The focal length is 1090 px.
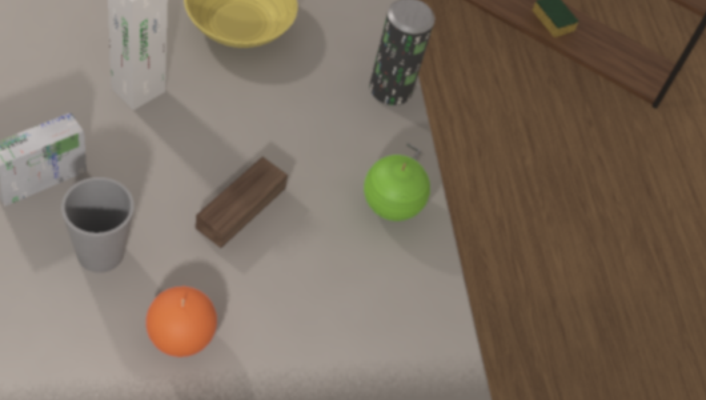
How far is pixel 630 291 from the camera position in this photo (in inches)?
90.44

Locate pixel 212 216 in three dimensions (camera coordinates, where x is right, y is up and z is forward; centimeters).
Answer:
(-14.6, -1.7, 113.5)

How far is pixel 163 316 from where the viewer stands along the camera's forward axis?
1.030 m

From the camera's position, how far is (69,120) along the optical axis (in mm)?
1123

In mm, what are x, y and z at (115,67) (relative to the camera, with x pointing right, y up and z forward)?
(-263, 147, 1206)

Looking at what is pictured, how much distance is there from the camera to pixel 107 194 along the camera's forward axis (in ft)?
3.565

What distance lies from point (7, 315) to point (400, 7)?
1.716ft

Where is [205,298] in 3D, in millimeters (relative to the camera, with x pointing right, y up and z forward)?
(-141, -94, 1054)

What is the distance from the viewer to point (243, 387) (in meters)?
1.065

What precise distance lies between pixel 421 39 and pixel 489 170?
1249 mm

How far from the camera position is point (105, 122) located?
1.218 metres

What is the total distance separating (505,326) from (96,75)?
119.2 centimetres

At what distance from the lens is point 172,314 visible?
3.377 ft

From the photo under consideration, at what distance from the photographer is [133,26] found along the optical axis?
3.679 ft

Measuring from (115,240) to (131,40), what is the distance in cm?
22.1

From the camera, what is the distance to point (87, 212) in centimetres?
110.0
